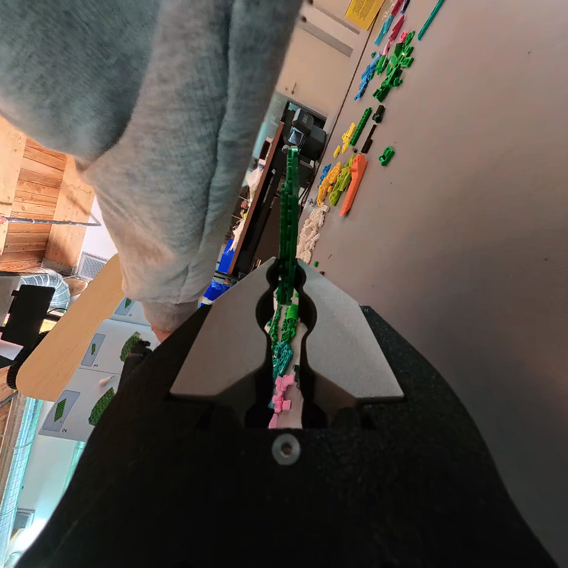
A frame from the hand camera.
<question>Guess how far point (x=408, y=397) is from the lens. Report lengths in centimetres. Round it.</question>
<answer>6 cm</answer>
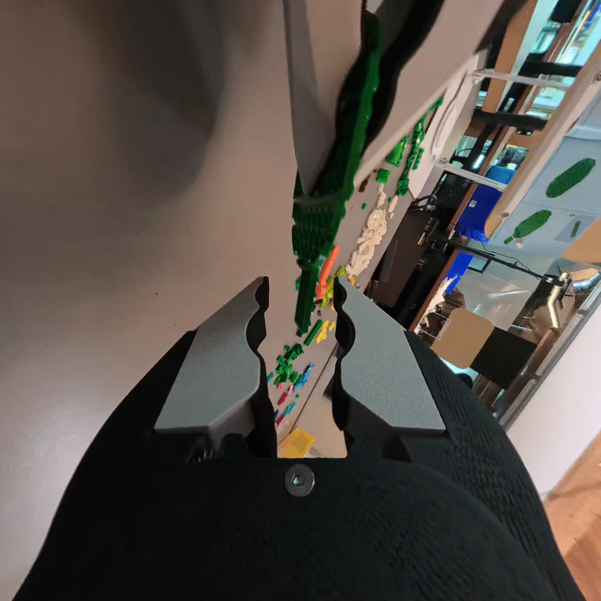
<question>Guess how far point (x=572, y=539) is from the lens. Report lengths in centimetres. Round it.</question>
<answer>288 cm</answer>
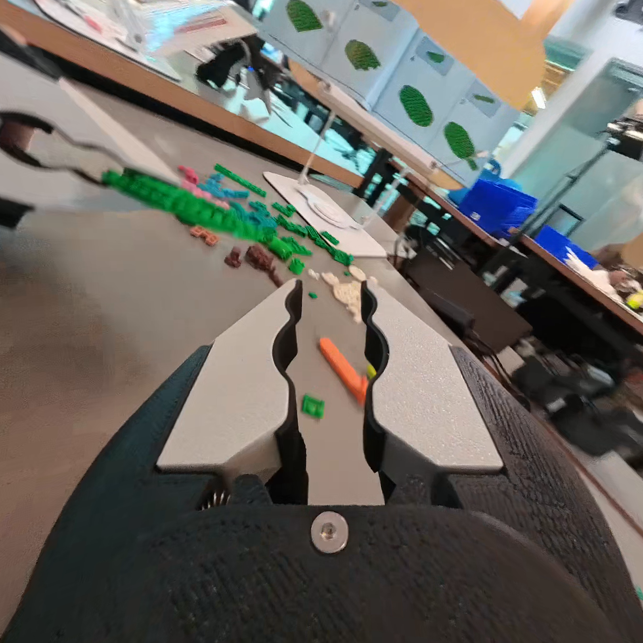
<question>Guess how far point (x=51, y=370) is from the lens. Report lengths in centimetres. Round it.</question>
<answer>17 cm</answer>
